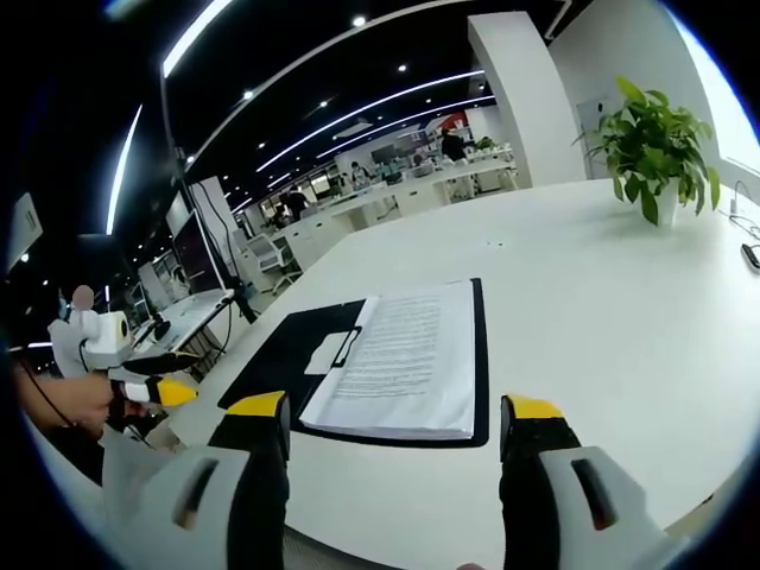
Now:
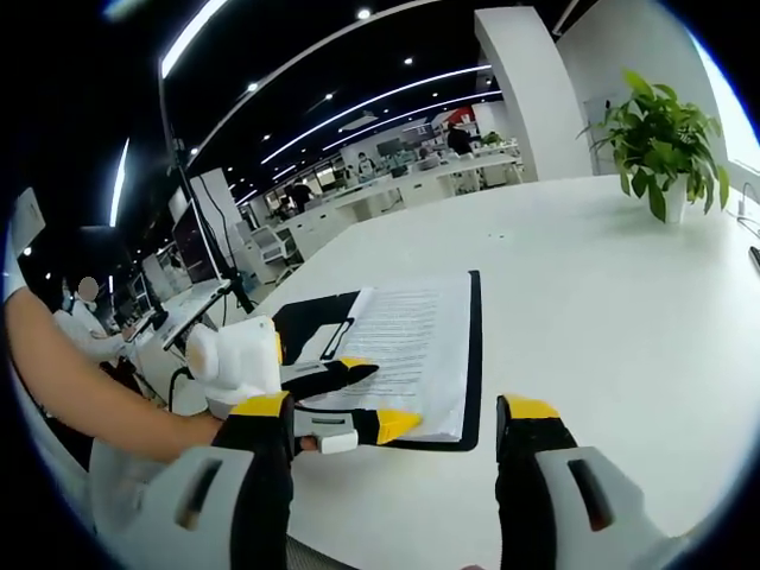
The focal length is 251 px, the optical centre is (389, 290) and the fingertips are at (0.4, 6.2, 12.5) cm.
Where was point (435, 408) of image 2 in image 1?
[445, 407]
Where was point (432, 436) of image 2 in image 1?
[444, 433]
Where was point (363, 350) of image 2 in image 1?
[373, 355]
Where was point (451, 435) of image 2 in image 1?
[463, 431]
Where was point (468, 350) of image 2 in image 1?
[474, 352]
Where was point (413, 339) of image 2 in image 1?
[420, 341]
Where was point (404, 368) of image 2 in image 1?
[414, 370]
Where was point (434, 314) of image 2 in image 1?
[438, 318]
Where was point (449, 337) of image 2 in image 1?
[455, 340]
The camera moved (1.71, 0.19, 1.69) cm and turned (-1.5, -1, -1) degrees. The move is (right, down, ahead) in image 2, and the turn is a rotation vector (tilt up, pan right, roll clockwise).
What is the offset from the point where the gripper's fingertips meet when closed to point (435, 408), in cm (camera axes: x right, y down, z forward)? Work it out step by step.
Match in image 1: (445, 407)
Lens distortion: too large to triangulate
Depth by eye: about 21.5 cm
Right of the camera: about 4.3 cm
Down from the camera: about 11.2 cm
Offset = (right, down, depth) - fingertips = (4.3, 11.2, 21.5) - (0.4, 6.2, 12.5) = (3.9, 5.0, 9.0) cm
Would closing now pinch that exact spot? no
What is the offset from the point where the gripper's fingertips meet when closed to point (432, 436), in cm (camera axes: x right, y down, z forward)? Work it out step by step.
Match in image 1: (444, 433)
Lens distortion: too large to triangulate
Depth by eye: about 19.5 cm
Right of the camera: about 3.9 cm
Down from the camera: about 13.1 cm
Offset = (right, down, depth) - fingertips = (3.9, 13.1, 19.5) - (0.4, 6.2, 12.5) = (3.5, 6.9, 7.0) cm
Would closing now pinch that exact spot? no
